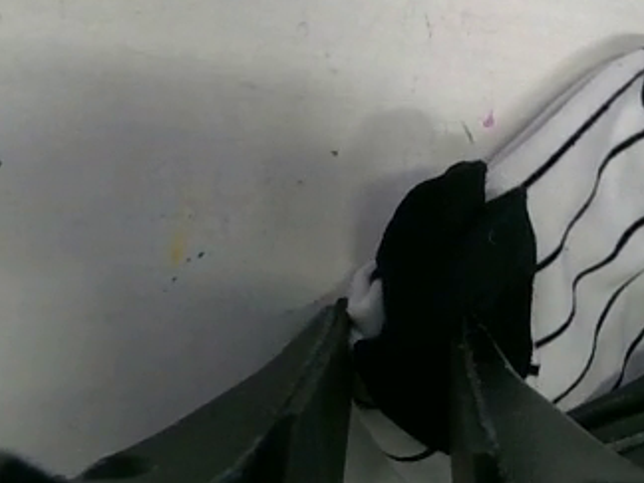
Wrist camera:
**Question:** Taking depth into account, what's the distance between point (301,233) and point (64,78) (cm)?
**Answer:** 4.9 centimetres

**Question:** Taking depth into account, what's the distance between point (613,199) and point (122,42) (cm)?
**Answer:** 11.9 centimetres

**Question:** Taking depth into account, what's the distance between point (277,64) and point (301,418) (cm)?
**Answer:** 6.9 centimetres

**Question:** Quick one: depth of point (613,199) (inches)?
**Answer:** 7.2 inches

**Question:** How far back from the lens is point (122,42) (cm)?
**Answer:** 12.6 centimetres

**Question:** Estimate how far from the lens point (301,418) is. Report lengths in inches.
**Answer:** 3.8 inches

